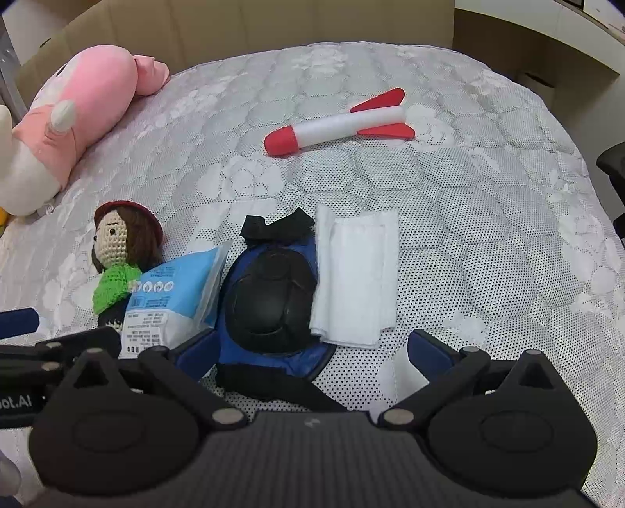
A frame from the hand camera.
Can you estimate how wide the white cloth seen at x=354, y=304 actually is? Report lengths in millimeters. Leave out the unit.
59
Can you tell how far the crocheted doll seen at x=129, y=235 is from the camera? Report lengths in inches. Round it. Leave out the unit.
9
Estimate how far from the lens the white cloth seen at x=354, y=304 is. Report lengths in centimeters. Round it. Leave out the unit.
20
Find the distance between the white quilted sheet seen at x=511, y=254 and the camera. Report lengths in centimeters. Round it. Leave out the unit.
22
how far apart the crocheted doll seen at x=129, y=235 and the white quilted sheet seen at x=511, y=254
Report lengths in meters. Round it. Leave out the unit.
0.34
